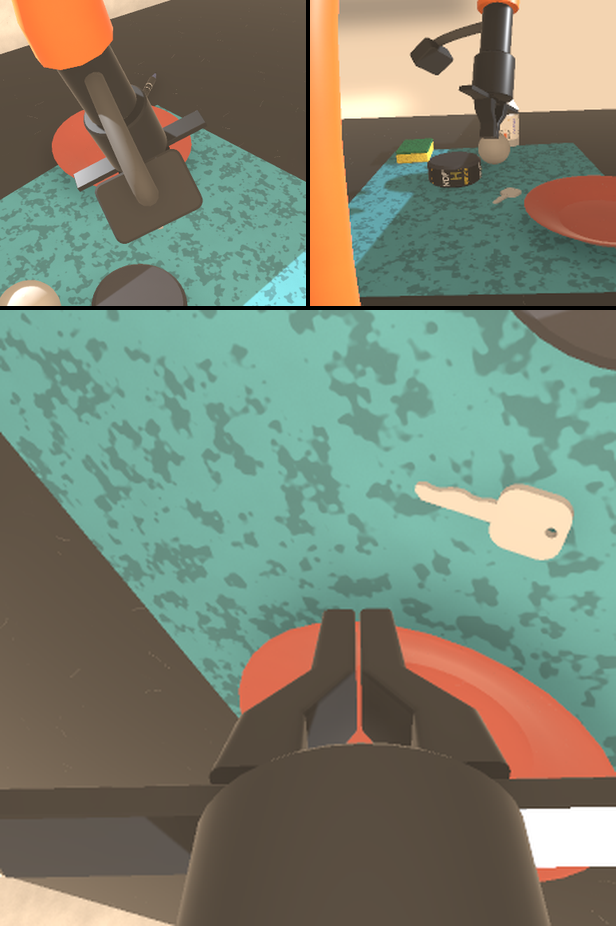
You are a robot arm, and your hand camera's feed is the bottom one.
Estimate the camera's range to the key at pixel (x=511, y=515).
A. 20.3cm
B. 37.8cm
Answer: A. 20.3cm
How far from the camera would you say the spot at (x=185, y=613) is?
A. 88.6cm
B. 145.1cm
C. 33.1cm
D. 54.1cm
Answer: C. 33.1cm
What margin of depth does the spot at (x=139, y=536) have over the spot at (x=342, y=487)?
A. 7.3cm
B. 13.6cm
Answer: A. 7.3cm
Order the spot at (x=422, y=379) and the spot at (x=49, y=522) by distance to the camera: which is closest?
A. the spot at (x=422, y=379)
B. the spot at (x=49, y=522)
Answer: A. the spot at (x=422, y=379)
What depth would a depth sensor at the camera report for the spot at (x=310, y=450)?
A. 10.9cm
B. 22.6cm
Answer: B. 22.6cm
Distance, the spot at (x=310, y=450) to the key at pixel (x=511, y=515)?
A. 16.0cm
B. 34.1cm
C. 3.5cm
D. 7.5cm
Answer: D. 7.5cm
